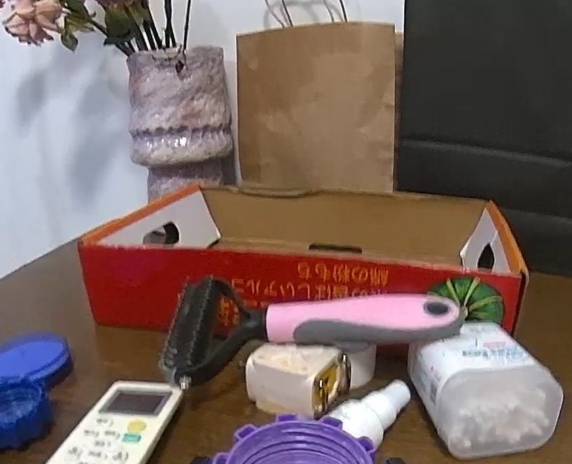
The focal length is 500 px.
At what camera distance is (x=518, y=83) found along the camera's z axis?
475 mm

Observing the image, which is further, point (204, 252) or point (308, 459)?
point (204, 252)

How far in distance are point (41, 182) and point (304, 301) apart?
693 mm

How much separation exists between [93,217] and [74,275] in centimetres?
33.1

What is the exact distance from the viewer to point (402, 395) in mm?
254

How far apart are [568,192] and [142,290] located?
430 millimetres

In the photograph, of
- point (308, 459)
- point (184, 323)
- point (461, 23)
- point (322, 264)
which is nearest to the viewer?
point (308, 459)

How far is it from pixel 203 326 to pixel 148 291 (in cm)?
9.5

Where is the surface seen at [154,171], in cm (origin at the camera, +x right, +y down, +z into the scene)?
(-16.6, -8.1, 62.9)

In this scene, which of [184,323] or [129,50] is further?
[129,50]

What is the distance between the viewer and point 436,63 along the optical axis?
1.638ft

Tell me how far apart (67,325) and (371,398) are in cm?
27.5

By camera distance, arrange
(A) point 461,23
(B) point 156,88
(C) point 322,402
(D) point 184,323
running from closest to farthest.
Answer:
1. (C) point 322,402
2. (D) point 184,323
3. (A) point 461,23
4. (B) point 156,88

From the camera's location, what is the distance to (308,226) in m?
0.559

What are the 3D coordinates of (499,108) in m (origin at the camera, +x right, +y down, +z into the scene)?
(0.219, -0.140, 0.487)

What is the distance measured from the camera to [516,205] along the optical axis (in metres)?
0.498

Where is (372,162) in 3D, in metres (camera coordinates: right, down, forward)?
(0.099, -0.083, 0.577)

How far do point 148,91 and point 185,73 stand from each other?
50 millimetres

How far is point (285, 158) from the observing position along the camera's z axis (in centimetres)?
62.0

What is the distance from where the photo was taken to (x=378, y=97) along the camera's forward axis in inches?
22.38

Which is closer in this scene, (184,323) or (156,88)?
(184,323)

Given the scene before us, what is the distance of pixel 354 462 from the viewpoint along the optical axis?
0.124 metres

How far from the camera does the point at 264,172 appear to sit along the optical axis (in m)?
0.643
